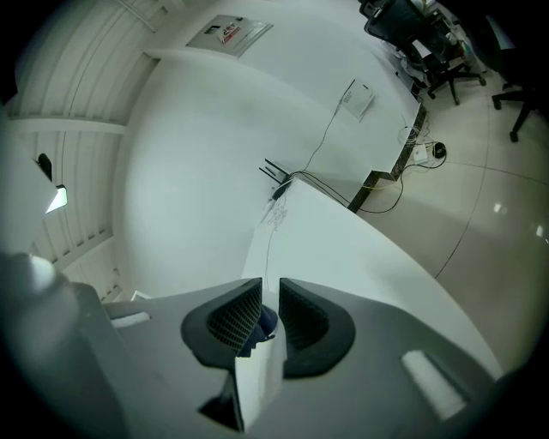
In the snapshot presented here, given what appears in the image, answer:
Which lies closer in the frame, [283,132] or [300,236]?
[300,236]

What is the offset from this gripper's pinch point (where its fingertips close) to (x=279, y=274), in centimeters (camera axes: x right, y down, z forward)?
(2.2, 9.9, 21.9)

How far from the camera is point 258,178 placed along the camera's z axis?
104.3 cm

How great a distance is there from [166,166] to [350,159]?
62.77 inches

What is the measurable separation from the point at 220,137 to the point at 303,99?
67.9 cm

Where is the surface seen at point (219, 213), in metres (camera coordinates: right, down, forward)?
(-0.500, -0.041, 1.142)

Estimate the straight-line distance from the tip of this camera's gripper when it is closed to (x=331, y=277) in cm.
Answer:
12.0

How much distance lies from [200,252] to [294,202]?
1.262 metres

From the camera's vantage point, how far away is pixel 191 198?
1.079m

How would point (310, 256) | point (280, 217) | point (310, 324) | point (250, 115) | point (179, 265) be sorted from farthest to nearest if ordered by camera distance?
point (179, 265) → point (250, 115) → point (280, 217) → point (310, 256) → point (310, 324)

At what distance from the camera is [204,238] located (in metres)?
1.234

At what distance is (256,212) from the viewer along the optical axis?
1.151m

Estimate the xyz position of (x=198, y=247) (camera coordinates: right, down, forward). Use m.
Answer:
(-0.809, 0.324, 1.271)

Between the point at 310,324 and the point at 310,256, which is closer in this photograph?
the point at 310,324

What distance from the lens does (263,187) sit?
107.1cm

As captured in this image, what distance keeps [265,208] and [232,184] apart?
1.173 ft

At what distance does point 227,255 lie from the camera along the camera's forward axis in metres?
1.319

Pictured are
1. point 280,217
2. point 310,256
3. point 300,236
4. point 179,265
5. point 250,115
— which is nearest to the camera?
point 310,256

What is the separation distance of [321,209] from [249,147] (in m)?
0.885

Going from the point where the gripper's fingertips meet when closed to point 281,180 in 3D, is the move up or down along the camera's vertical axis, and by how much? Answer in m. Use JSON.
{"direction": "up", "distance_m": 0.288}

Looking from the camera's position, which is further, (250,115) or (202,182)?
(202,182)

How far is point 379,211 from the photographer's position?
2.865ft

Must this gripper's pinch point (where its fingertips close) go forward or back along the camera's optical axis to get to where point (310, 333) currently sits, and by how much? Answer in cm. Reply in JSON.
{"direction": "back", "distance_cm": 4.3}

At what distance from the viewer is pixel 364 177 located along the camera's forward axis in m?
0.990

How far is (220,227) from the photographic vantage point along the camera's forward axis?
3.924ft

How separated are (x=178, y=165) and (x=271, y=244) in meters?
1.112

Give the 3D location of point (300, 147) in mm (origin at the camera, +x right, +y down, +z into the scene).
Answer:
(209, -535, 915)
